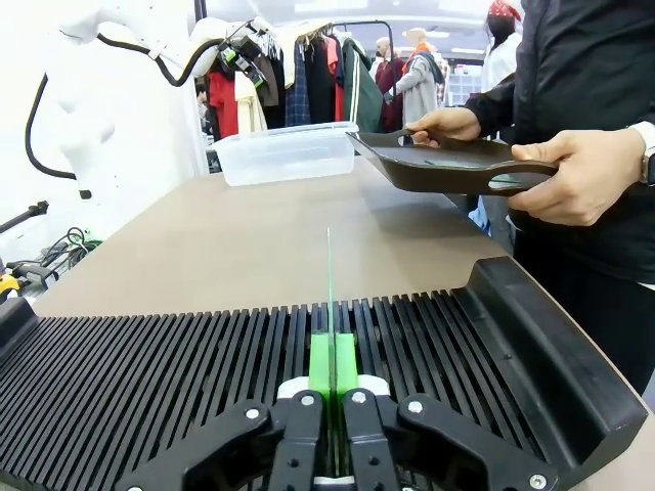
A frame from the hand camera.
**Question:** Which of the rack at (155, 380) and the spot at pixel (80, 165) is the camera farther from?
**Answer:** spot at pixel (80, 165)

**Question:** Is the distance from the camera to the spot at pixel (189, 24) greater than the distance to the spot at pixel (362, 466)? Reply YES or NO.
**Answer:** YES

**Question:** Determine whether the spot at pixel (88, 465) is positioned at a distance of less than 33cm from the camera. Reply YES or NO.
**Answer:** YES

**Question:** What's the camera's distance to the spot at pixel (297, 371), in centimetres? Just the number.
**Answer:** 21.8

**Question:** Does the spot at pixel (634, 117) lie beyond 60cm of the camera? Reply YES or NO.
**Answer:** NO

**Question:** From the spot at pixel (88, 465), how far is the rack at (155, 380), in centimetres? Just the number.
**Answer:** 7.7

